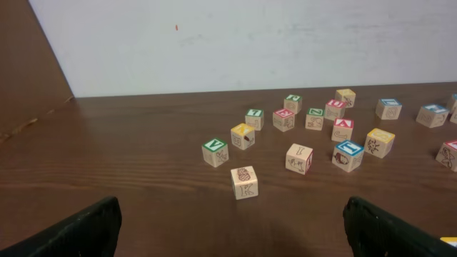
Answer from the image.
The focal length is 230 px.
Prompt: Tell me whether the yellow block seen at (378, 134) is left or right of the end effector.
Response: Right, as far as I can tell.

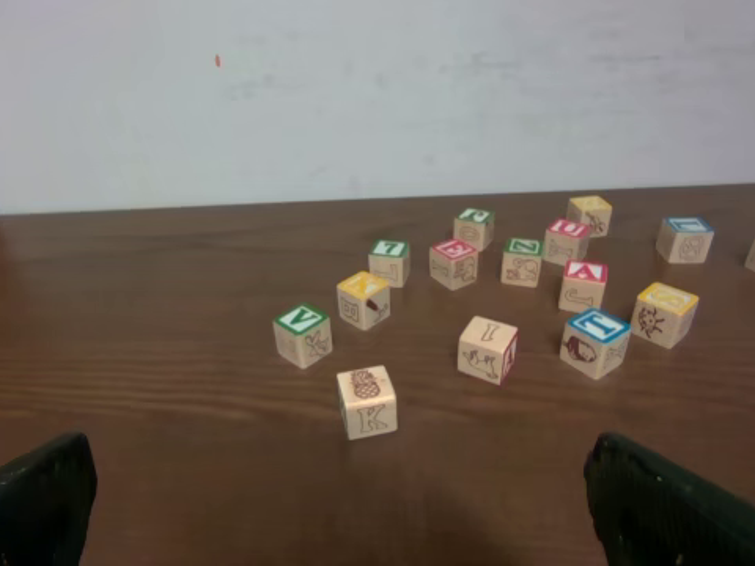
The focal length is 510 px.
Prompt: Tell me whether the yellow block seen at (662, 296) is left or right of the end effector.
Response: Right, as far as I can tell.

